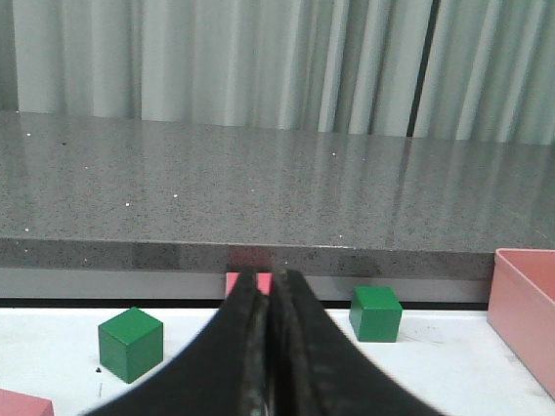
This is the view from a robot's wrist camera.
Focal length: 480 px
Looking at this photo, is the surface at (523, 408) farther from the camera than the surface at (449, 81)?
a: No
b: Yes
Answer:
a
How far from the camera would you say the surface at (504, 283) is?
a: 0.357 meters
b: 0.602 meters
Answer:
b
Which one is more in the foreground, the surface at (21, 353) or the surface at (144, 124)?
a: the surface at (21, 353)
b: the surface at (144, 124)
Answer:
a
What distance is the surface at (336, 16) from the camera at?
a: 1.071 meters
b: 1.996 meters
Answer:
a
